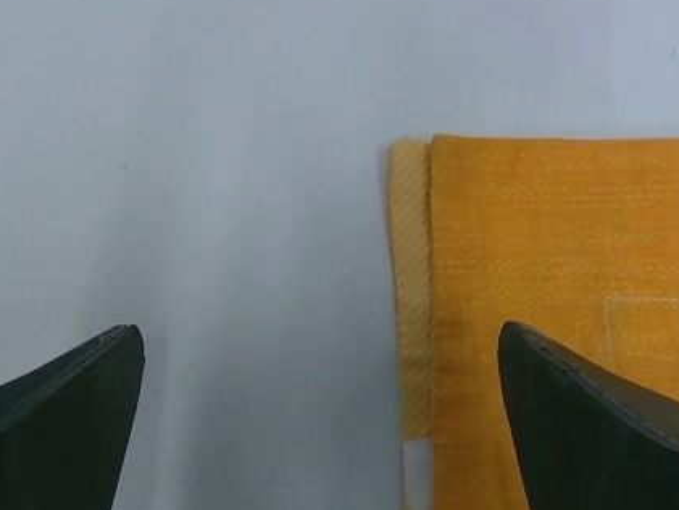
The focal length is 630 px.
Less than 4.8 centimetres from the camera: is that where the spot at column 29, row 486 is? No.
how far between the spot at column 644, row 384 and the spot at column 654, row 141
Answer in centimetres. 7.1 centimetres.
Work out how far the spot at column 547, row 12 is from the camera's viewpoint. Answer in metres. 0.204 metres.
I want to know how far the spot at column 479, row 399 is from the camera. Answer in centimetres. 16.4 centimetres.
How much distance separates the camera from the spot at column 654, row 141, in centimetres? 18.5 centimetres.
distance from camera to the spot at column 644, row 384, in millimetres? 164 millimetres.
